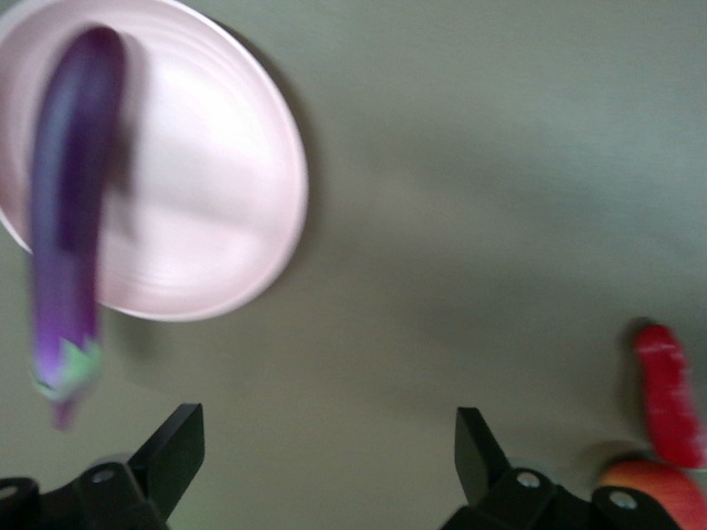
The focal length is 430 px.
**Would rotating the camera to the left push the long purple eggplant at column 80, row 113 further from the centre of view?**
no

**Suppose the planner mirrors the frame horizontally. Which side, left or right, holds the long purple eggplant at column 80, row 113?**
right

